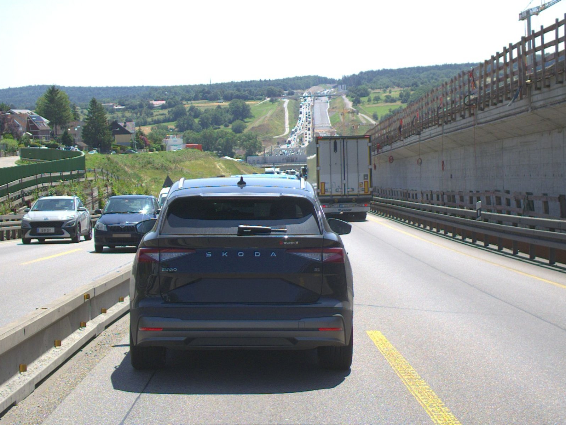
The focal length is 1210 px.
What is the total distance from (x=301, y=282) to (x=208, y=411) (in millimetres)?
1226

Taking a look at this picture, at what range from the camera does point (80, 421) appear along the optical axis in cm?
803

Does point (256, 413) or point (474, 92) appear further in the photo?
point (474, 92)

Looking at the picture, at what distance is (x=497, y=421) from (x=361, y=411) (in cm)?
94

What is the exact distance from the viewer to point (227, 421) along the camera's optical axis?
8.01 metres

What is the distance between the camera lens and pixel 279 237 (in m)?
8.96

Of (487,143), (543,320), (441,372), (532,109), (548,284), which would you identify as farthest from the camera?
(487,143)

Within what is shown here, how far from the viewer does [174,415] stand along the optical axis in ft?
26.8

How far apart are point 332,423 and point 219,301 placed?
152 cm

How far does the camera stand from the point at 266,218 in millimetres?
9159

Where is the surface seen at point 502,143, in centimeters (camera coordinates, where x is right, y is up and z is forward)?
(917, 287, 5070)

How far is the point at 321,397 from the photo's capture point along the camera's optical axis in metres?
8.87

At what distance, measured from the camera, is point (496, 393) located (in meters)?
9.19

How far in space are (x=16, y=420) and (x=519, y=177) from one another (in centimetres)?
4101

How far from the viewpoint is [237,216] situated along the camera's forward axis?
29.6 feet

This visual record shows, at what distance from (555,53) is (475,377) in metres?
26.9

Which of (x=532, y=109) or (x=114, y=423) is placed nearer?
(x=114, y=423)

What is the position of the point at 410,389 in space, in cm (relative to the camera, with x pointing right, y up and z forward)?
(98, -134, 930)

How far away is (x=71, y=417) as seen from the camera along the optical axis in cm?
805

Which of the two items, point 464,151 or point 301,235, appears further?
point 464,151

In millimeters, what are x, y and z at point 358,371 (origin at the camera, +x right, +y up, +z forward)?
(598, -1244, 9568)

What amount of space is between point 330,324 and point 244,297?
666 mm

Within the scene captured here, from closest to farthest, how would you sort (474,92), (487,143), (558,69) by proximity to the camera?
(558,69) < (474,92) < (487,143)
